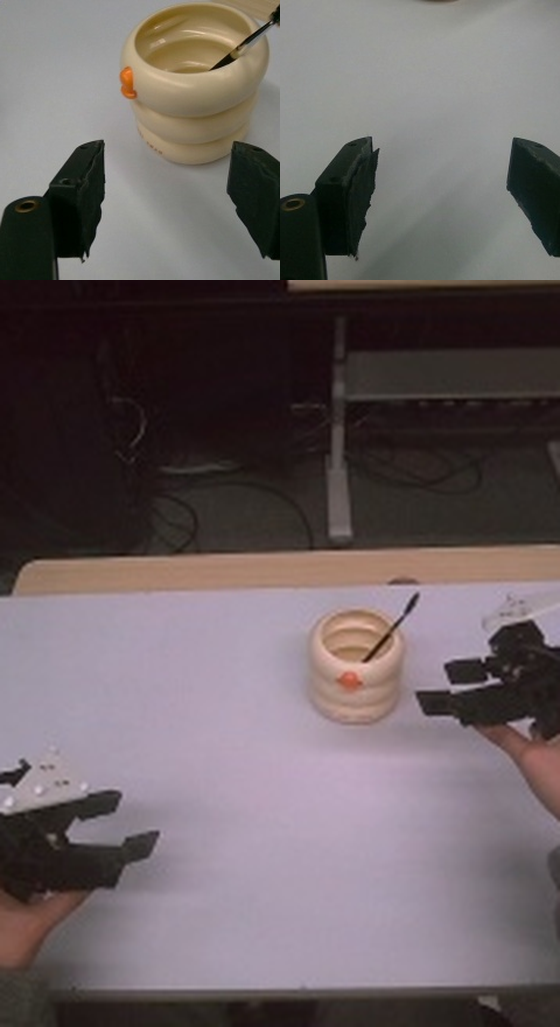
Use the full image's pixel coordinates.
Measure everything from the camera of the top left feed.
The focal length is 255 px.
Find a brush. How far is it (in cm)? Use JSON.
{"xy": [246, 44], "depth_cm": 15.4}
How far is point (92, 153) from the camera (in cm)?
8.9
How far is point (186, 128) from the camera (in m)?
0.180
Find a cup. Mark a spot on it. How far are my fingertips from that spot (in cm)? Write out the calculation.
Where the fingertips would meet: pixel (162, 154), depth: about 11.2 cm
Cup: pixel (195, 88), depth: about 15.4 cm
Ahead = object depth - fingertip depth = 15.4 - 11.2 = 4.2 cm
Right of the fingertips: about 2.4 cm
Down from the fingertips: about -3.8 cm
Distance = sqrt(ahead^2 + right^2 + down^2) = sqrt(4.2^2 + 2.4^2 + (-3.8)^2) = 6.2 cm
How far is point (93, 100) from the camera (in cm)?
28.8
